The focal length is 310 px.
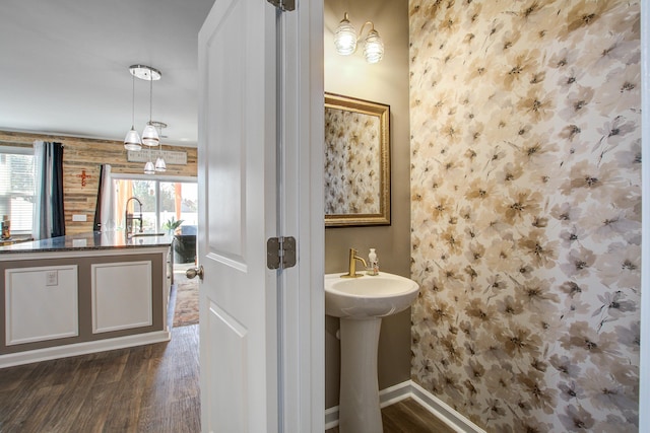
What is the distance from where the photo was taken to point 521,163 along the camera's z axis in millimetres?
1354

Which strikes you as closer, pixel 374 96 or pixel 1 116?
pixel 374 96

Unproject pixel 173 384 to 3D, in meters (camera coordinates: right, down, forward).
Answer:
(-1.04, 1.15, 2.13)

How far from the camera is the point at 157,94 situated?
357 centimetres

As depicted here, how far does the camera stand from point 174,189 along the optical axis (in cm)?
637

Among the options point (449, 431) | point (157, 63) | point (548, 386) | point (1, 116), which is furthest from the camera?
point (1, 116)

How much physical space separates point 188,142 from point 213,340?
5.55 m

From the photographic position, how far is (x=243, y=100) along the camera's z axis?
989 mm

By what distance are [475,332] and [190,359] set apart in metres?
2.15

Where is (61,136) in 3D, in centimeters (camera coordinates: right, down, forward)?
(-438, -133, 518)

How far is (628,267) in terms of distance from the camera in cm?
104

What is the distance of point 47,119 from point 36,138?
1.01m

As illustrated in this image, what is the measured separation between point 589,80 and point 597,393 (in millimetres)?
1130

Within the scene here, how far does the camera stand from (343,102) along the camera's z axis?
173cm

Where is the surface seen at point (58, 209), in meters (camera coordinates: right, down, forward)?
(-4.37, -0.12, 5.10)

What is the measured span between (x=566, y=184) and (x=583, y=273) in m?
0.34

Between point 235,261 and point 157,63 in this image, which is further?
point 157,63

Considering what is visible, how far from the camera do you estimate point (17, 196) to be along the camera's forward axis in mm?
5066

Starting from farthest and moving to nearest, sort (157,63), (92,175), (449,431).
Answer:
(92,175)
(157,63)
(449,431)

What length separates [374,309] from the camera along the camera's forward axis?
1.30 meters

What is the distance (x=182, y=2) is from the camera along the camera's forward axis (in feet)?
6.56

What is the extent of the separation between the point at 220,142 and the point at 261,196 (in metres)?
0.46

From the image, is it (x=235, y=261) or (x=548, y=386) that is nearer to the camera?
(x=235, y=261)
